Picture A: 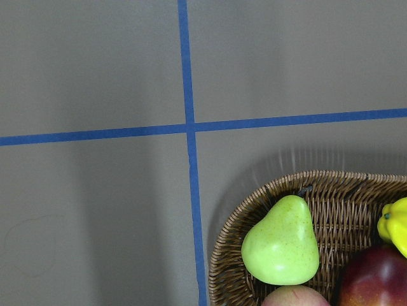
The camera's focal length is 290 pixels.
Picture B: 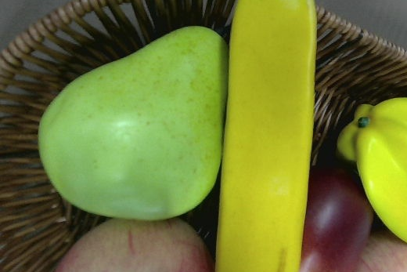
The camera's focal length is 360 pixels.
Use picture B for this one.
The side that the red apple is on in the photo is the left.
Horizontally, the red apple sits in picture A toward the right.
